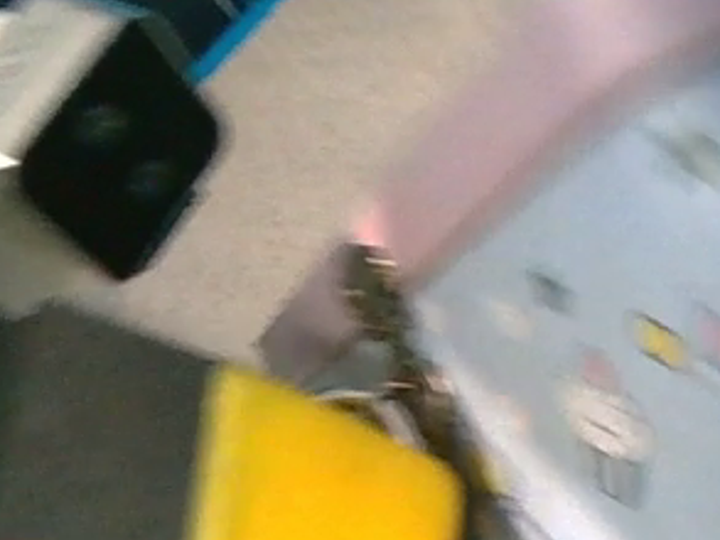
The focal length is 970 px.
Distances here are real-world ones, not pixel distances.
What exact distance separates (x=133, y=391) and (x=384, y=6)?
1.887 ft

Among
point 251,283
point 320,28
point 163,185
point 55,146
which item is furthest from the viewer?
point 320,28

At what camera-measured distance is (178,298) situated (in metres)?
0.56

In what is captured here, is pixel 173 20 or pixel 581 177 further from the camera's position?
pixel 173 20

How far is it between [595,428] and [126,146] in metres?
0.11

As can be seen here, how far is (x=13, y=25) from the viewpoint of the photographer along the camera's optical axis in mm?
184

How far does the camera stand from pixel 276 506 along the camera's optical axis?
0.418 ft

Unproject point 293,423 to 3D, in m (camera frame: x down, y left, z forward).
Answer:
(0.021, 0.009, 0.133)

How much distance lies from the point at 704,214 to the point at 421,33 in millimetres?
526

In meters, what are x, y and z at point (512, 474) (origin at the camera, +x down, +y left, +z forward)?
(0.030, -0.022, 0.137)

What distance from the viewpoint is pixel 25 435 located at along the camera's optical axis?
14.0 cm

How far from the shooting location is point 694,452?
0.338ft

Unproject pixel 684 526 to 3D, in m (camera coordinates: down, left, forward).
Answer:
(0.030, -0.038, 0.107)

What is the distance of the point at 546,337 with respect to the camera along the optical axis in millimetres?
123

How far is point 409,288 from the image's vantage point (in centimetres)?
15.2

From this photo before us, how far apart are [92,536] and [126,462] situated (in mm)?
10

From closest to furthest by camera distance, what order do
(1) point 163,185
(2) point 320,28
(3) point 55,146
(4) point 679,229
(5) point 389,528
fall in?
(4) point 679,229 < (5) point 389,528 < (3) point 55,146 < (1) point 163,185 < (2) point 320,28

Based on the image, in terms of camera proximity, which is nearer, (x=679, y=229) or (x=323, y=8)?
(x=679, y=229)

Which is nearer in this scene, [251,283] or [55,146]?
[55,146]

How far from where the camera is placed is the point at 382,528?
13.2cm

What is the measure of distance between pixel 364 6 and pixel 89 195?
0.54 m

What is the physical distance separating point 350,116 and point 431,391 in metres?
0.45

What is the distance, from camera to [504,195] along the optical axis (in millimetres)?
124
